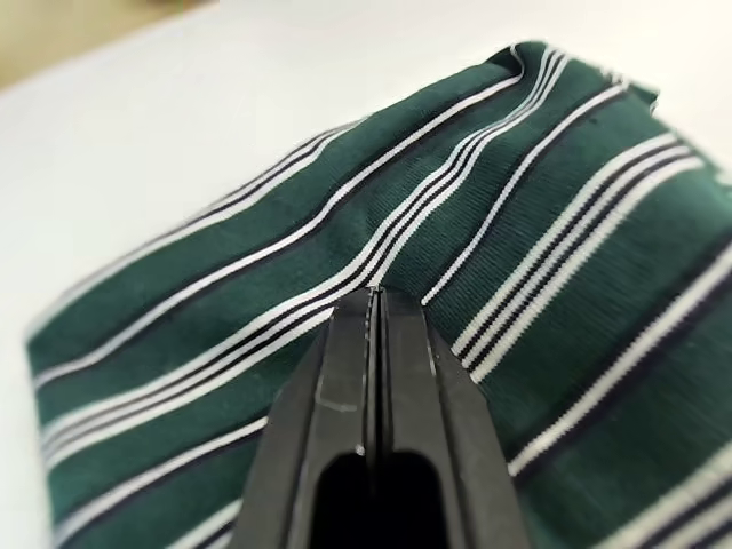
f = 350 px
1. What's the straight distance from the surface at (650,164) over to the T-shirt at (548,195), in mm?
20 mm
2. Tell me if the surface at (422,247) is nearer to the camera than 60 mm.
no
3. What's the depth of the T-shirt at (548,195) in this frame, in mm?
83 mm
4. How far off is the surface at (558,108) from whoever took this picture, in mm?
94 mm
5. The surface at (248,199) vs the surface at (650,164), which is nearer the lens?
the surface at (650,164)
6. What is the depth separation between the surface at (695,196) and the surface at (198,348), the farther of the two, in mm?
24 mm
